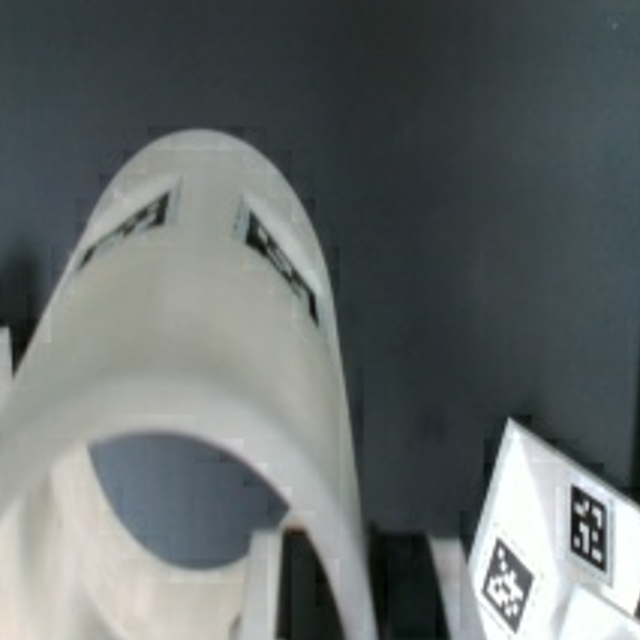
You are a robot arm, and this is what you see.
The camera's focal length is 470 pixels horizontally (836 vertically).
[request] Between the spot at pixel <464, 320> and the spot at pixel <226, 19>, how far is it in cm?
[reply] 14.7 cm
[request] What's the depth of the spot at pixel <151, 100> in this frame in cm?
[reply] 23.6 cm
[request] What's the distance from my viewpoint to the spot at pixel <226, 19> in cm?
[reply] 23.1 cm
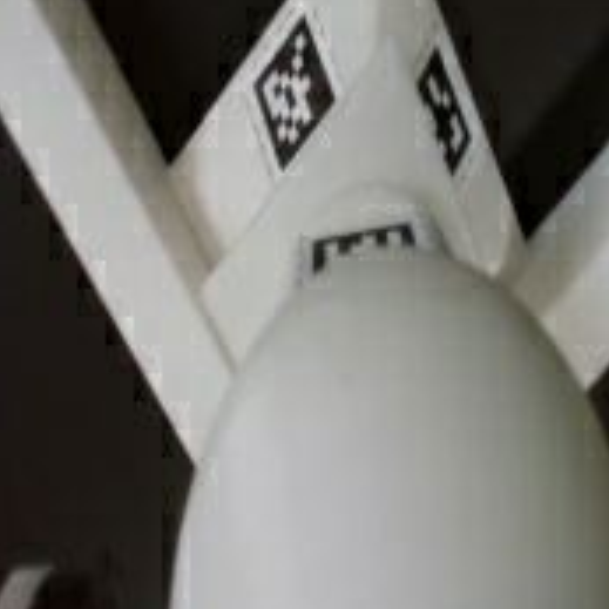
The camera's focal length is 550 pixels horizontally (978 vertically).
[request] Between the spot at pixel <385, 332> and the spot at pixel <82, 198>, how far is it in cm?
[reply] 11.8 cm
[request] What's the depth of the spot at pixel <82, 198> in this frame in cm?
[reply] 15.8 cm
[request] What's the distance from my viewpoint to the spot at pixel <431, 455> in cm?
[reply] 5.9 cm
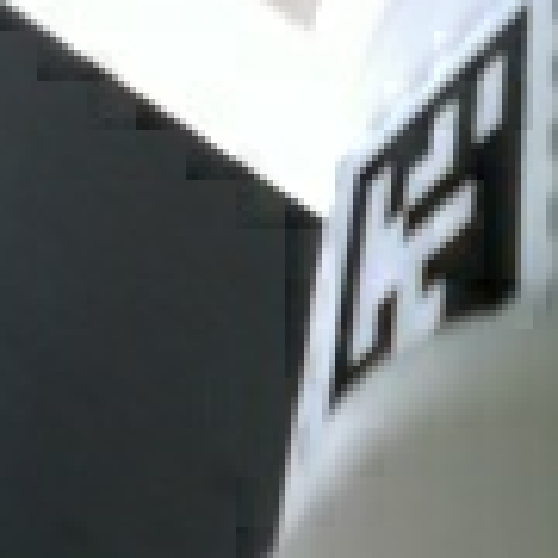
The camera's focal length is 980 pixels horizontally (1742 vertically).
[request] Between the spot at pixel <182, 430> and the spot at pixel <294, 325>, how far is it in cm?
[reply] 3.8 cm
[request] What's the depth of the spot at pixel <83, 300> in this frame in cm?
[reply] 25.0 cm
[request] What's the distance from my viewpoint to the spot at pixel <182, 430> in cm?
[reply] 26.0 cm
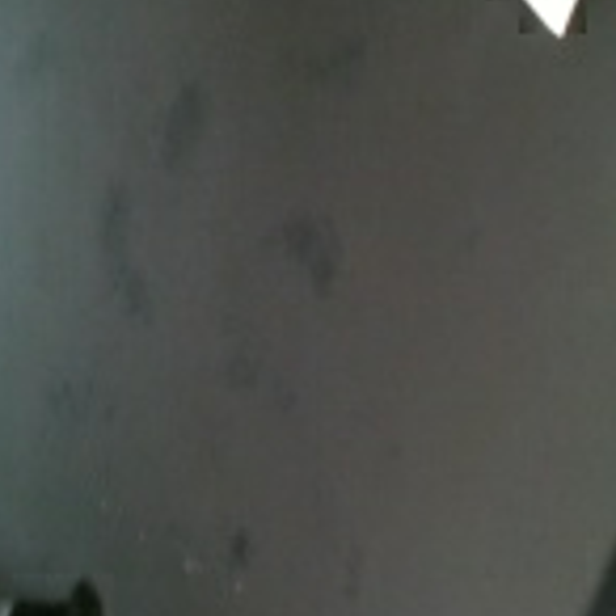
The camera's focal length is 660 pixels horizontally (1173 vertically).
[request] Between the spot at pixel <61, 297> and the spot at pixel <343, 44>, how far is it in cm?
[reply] 9.2 cm
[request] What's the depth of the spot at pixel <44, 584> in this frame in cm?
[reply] 21.7 cm
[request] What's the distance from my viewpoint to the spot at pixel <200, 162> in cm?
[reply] 19.0 cm
